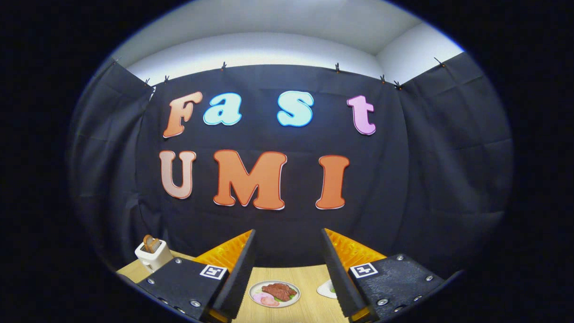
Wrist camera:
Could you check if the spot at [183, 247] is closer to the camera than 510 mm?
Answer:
No
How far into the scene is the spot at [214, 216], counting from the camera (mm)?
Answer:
The depth is 695 mm.
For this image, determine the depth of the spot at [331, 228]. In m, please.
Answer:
Close to 0.724 m.
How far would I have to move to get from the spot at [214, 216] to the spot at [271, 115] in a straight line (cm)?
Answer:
It comes to 66.7 cm.
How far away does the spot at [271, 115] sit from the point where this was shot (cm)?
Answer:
74.9 cm from the camera.
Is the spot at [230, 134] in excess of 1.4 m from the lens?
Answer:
No
